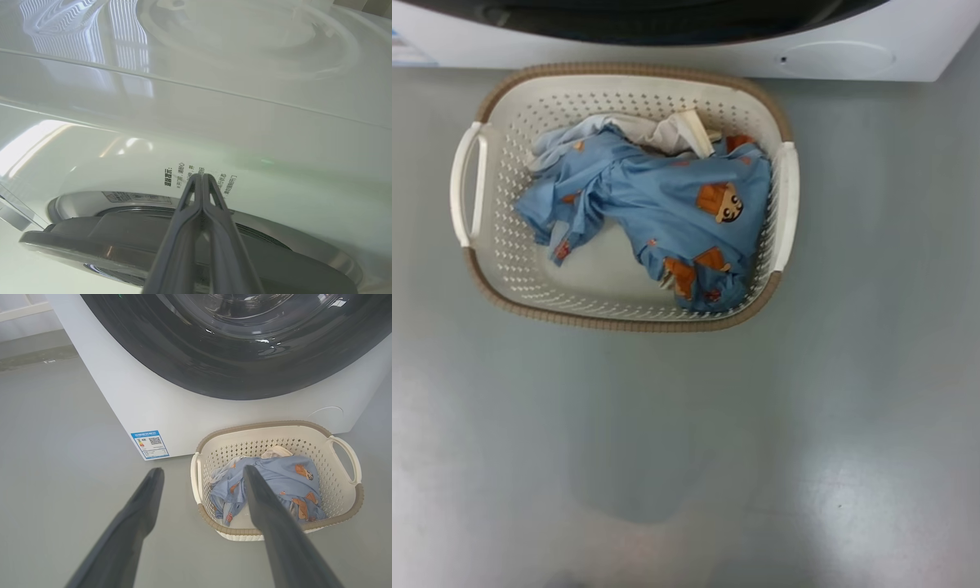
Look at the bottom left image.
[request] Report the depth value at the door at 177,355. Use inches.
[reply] 11.9
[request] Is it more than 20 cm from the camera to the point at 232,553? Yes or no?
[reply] yes
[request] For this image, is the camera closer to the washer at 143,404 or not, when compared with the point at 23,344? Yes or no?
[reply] yes
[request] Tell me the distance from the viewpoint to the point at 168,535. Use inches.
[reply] 17.5
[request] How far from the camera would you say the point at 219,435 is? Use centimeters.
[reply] 43.6
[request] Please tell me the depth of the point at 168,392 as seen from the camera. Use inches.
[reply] 15.0
